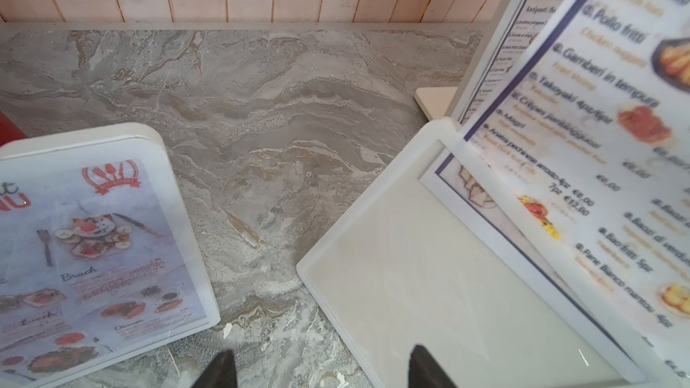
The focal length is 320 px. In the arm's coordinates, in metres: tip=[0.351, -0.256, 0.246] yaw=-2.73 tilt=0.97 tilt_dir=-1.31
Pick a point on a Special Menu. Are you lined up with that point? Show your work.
Special Menu: at (136, 137)
Going straight down, the gripper lands at: (269, 360)
Offset right in the image ≈ -0.075 m
Offset up in the image ≈ 0.078 m
Image right, in the arm's axes = (cos(yaw), sin(yaw)) = (cos(-2.73), sin(-2.73)) = (-0.916, -0.400)
Image up, in the arm's axes = (-sin(yaw), cos(yaw)) = (0.400, -0.916)
Move = offset right × image right + offset up × image up = -0.075 × (-0.916, -0.400) + 0.078 × (0.400, -0.916) = (0.100, -0.041) m
Goal = tip + move = (0.351, -0.256) + (0.100, -0.041) = (0.451, -0.297) m
Length of the move = √(0.100² + (-0.041)²) = 0.108 m
Lined up (within 0.02 m)? 0.108 ≥ 0.02, so no
